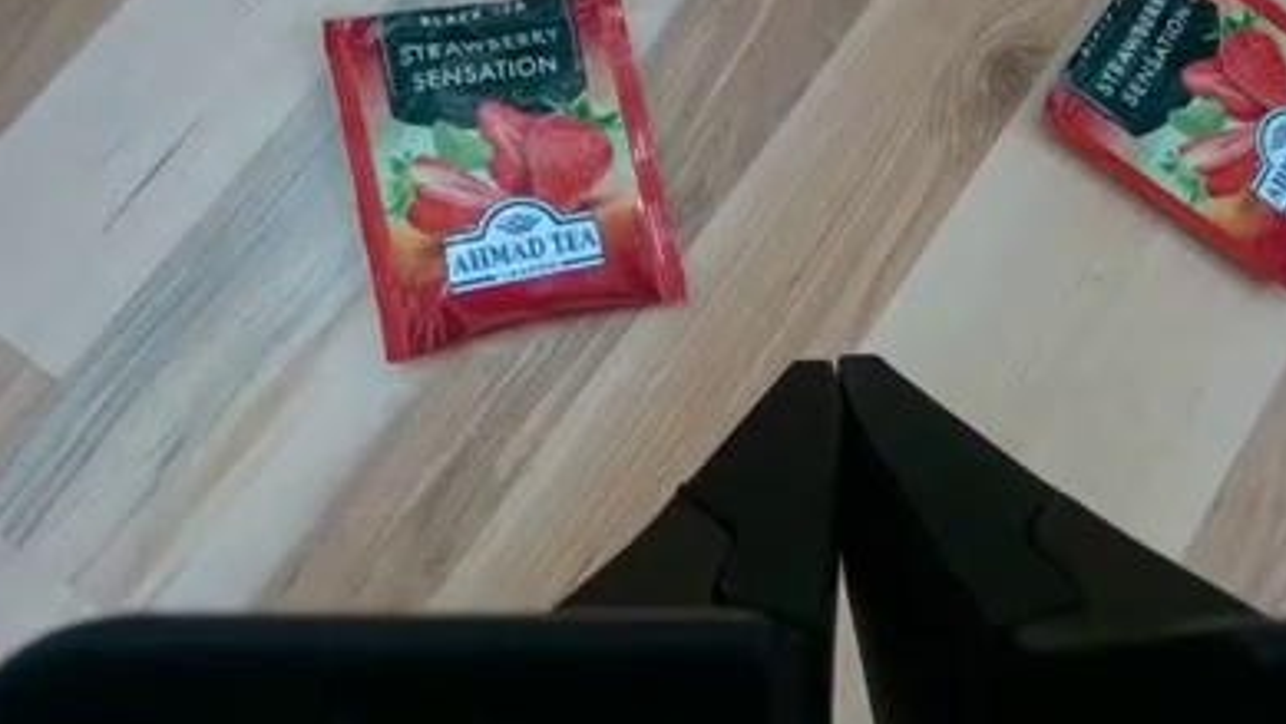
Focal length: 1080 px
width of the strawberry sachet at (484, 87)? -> roughly 2.4 inches
